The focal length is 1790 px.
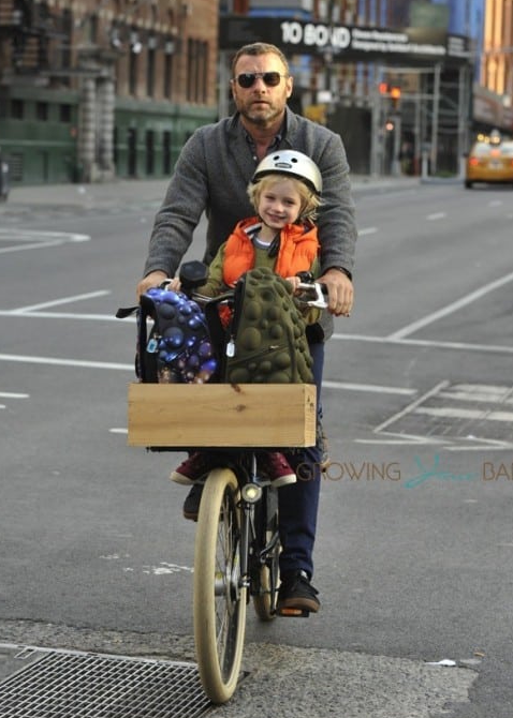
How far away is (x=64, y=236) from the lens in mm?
29676

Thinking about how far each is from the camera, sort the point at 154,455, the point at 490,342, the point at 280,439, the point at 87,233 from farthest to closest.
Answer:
the point at 87,233
the point at 490,342
the point at 154,455
the point at 280,439

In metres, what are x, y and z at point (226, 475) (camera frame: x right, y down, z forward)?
(-0.09, 0.36, 5.51)

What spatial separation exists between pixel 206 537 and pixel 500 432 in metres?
6.13

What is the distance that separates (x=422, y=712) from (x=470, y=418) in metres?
6.33

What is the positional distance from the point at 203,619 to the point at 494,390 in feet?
26.3

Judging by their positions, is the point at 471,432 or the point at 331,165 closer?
the point at 331,165

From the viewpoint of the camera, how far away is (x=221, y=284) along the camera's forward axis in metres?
5.84

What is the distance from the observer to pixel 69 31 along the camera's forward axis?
181 ft

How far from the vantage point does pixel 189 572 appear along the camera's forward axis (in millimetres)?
7234

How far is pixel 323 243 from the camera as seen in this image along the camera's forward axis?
609 centimetres

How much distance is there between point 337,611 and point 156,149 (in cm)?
5774

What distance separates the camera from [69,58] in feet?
182

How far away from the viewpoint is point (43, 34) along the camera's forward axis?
50.5 m

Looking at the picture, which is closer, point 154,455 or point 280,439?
point 280,439

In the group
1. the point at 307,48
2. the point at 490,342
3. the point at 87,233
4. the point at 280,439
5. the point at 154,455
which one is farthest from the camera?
the point at 307,48

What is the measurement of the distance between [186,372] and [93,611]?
4.41ft

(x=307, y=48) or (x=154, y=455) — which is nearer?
(x=154, y=455)

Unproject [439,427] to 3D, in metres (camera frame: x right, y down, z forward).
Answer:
(1.15, 0.43, 11.24)

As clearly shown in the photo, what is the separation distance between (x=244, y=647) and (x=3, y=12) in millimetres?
44371

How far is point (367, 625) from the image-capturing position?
21.1 ft

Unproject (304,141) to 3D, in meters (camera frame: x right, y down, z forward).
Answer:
(0.16, -0.75, 6.16)

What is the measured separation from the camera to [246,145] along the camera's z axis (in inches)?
244
